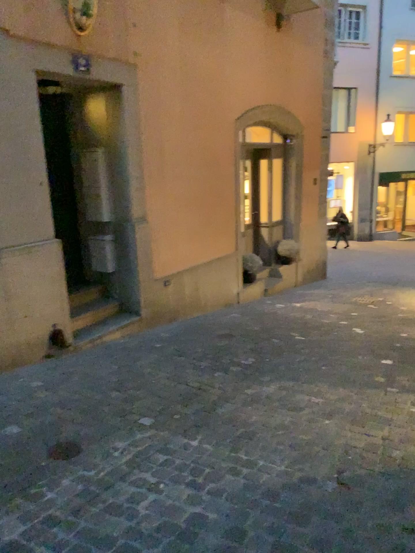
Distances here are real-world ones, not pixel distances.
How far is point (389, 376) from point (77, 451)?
2627mm

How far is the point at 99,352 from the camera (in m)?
4.24

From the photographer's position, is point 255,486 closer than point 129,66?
Yes

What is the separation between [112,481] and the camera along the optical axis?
2.31 m

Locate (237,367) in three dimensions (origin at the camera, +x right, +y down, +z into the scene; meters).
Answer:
(0.28, 0.86, 4.06)

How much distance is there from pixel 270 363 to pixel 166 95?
303 centimetres

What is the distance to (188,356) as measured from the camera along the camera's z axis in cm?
427

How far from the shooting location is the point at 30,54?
11.9 ft

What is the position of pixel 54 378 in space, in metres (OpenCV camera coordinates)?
(-1.20, 0.85, 3.59)

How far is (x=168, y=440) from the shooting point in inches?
108

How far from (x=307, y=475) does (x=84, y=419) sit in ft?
4.73

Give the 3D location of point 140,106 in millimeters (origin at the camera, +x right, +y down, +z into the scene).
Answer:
(-694, -1728, 4793)

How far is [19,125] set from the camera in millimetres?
3609

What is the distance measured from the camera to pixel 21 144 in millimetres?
3648

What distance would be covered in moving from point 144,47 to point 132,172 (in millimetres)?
1264

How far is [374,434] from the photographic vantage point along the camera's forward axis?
2.83 metres

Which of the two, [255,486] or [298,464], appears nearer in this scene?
[255,486]

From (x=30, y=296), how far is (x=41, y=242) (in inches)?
18.4

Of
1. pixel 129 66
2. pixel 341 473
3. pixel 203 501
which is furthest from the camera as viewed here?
pixel 129 66

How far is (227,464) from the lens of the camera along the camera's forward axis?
248 centimetres

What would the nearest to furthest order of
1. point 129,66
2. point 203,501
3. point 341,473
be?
point 203,501, point 341,473, point 129,66

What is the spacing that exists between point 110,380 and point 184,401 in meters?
0.68
